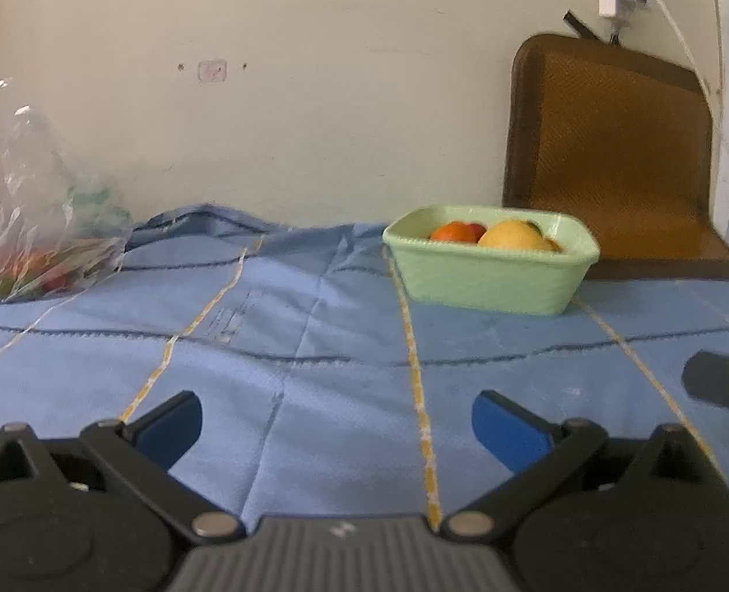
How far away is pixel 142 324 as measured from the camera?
295 millimetres

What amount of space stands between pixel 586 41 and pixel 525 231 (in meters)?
0.31

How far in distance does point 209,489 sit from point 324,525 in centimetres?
12.2

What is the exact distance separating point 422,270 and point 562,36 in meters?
0.36

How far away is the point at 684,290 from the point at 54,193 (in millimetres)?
662

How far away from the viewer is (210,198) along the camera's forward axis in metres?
0.48

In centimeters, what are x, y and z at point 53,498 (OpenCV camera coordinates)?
(-5.4, 3.6, 5.5)

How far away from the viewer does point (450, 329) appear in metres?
0.29

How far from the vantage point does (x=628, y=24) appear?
15.62 inches

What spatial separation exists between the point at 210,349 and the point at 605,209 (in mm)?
496

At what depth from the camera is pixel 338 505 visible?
15.7cm

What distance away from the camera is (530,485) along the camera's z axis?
0.07 m

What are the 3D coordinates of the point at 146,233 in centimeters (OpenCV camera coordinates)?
(-25.7, -7.5, 46.2)

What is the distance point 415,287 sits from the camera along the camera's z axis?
1.112ft

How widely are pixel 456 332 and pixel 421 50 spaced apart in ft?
1.09

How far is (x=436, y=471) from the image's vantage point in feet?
0.57

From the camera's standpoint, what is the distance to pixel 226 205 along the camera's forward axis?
490 mm

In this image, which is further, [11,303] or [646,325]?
[11,303]

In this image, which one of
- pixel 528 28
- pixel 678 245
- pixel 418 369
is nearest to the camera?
pixel 418 369

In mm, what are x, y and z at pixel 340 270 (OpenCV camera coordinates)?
(-22, -24, 403)

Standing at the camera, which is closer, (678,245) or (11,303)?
(11,303)

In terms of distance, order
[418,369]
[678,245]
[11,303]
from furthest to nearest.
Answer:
[678,245] → [11,303] → [418,369]

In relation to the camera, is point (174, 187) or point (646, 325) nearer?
point (646, 325)
